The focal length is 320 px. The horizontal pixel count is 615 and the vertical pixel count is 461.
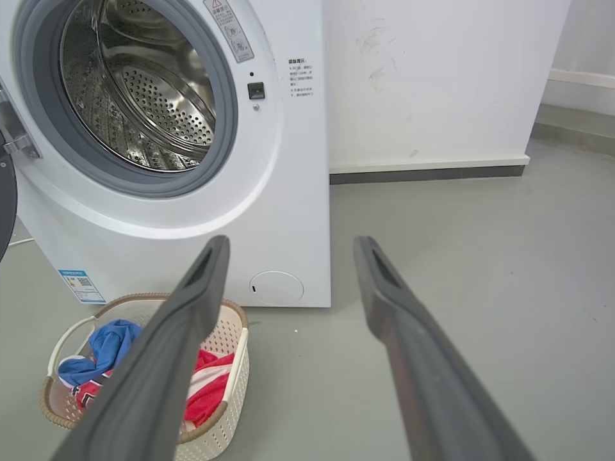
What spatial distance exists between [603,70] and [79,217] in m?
1.82

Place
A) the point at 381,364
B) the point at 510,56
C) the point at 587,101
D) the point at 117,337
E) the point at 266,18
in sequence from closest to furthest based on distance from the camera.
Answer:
the point at 266,18
the point at 117,337
the point at 381,364
the point at 510,56
the point at 587,101

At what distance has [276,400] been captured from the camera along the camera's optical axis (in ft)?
1.89

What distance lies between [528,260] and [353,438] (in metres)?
0.62

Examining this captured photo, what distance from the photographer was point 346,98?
98.5 centimetres

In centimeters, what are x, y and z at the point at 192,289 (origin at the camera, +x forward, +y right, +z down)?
(8.4, -3.2, 1.6)

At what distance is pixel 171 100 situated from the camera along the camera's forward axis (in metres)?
0.81

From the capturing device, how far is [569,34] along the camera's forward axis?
1.24 metres

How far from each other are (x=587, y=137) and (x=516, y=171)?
15.90 inches

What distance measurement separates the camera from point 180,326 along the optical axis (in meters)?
0.07

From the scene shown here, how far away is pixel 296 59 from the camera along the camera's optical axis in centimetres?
39.6

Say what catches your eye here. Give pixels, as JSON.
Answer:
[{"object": "basket", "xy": [225, 385]}]

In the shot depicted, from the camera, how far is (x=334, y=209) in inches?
41.55

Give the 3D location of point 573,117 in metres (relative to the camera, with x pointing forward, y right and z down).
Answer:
(1.358, 1.108, -0.474)

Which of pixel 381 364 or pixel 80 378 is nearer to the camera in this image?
pixel 80 378

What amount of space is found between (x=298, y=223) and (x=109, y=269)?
43.2 centimetres

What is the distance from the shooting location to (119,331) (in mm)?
517

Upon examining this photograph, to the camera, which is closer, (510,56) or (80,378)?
(80,378)
